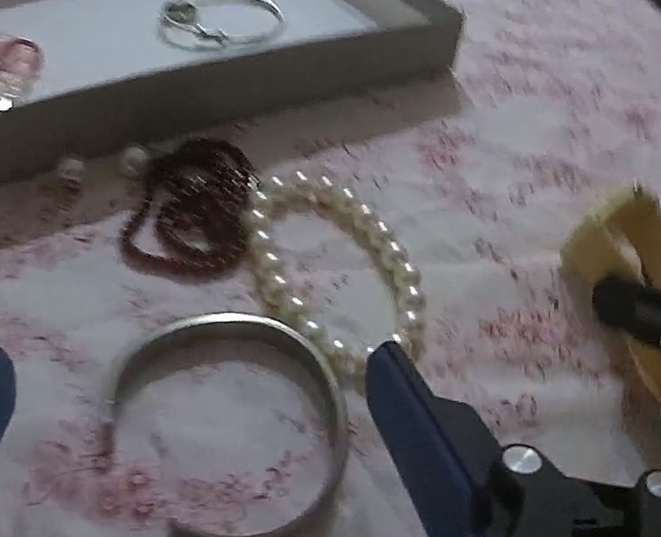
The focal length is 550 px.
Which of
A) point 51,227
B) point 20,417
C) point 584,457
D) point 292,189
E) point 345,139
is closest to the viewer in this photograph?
point 20,417

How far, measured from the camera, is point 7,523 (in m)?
0.11

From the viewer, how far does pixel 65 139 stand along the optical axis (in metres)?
0.18

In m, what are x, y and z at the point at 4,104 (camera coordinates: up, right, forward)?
(0.073, -0.144, 0.204)

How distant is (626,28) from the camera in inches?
15.80

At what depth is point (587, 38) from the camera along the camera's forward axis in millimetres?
360

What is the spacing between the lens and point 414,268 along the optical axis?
7.08 inches

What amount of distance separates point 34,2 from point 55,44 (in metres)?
0.07

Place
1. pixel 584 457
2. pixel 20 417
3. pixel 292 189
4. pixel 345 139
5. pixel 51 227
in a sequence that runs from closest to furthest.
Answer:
pixel 20 417 < pixel 584 457 < pixel 51 227 < pixel 292 189 < pixel 345 139

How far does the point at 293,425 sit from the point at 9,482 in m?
0.08

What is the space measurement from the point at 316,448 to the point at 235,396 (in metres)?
0.03

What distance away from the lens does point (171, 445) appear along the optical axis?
0.429ft

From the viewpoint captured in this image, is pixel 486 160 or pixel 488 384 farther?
pixel 486 160

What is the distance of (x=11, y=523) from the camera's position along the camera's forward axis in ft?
0.35

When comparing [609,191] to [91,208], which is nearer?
[91,208]

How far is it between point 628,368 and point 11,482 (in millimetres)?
194

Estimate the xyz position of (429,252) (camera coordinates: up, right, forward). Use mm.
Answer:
(5, 35, 190)

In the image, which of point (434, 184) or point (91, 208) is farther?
point (434, 184)

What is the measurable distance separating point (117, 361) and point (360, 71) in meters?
0.17

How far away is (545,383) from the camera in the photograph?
0.531 ft

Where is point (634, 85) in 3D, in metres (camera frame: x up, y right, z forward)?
(0.116, 0.220, 0.321)

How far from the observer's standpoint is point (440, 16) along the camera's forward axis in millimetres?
266

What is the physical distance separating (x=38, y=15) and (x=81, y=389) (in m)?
0.25
